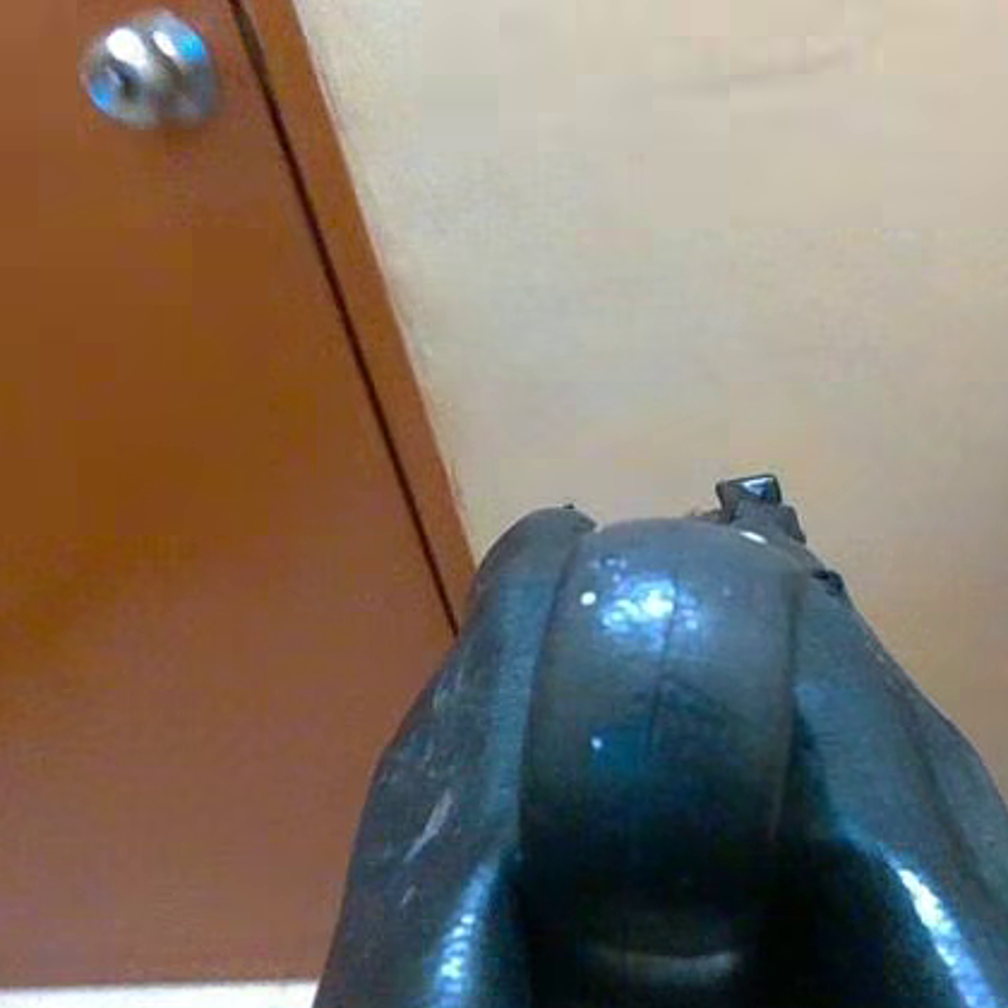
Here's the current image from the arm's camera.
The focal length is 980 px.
[request] open gripper how much for the round silver knob @ <150, 70>? Use mm. A rough figure will do. Return JSON.
[reply] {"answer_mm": 73}
